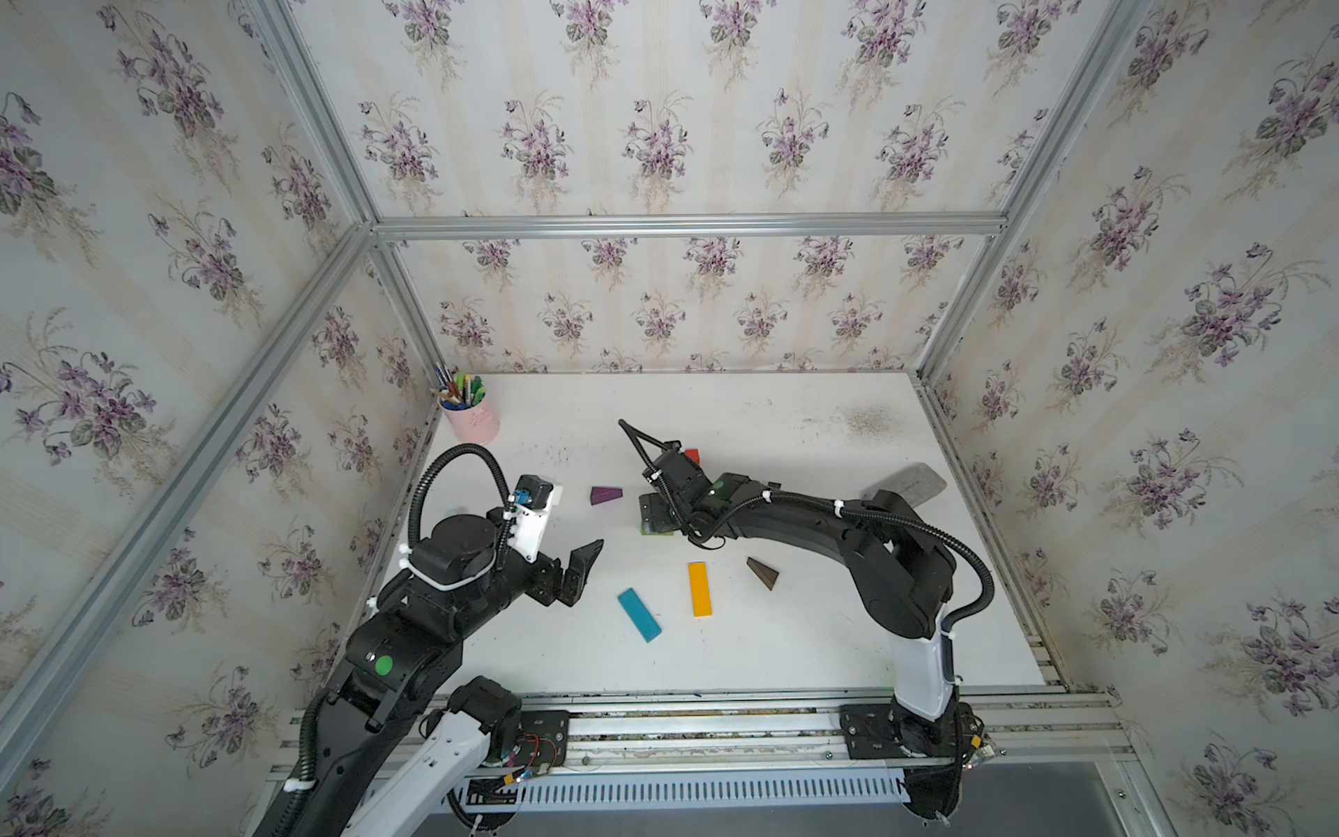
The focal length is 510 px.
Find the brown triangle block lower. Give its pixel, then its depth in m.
(768, 576), 0.882 m
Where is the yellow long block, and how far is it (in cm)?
(697, 571), 90.7 cm
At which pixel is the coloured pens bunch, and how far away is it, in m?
(455, 391), 1.041 m
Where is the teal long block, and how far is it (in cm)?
(629, 598), 87.1 cm
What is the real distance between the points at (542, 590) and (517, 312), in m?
0.742
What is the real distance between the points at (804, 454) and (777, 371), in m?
0.256
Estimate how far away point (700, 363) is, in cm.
124.7
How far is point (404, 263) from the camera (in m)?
1.026
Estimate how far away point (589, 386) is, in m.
1.228
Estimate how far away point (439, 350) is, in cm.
118.5
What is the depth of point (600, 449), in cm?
108.0
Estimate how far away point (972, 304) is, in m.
1.092
